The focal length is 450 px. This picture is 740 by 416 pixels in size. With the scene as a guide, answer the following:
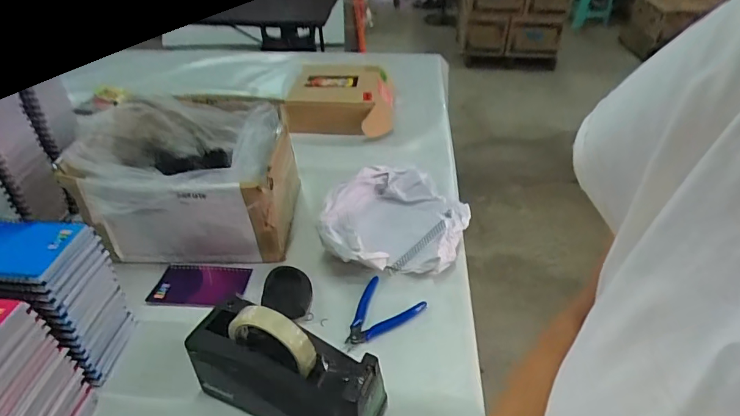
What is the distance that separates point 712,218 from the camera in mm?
183

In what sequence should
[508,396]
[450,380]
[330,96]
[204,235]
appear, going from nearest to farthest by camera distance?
1. [508,396]
2. [450,380]
3. [204,235]
4. [330,96]

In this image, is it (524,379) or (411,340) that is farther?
(411,340)

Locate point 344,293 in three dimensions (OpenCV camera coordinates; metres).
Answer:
(-0.037, 0.122, 0.647)

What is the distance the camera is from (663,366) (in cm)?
18.8

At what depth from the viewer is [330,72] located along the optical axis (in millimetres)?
1246

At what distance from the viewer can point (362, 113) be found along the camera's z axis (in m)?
1.016

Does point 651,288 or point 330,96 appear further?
point 330,96

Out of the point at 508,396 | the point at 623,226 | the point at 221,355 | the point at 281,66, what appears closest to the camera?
the point at 623,226

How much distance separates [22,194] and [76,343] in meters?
0.336

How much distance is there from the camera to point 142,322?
0.603 m

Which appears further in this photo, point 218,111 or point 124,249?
point 218,111

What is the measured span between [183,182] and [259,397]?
28.8 centimetres

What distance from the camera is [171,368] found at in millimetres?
551

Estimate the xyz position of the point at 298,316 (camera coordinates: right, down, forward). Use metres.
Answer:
(-0.093, 0.142, 0.590)

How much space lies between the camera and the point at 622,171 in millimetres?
217

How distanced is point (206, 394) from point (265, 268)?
0.223 m

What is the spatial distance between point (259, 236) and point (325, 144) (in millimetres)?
404

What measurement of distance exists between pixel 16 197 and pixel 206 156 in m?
0.289

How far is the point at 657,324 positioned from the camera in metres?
0.194

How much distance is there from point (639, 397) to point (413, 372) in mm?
371

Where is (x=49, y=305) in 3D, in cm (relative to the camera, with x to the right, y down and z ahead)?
(-33.1, 10.1, 46.6)

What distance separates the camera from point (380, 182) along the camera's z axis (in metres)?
0.794
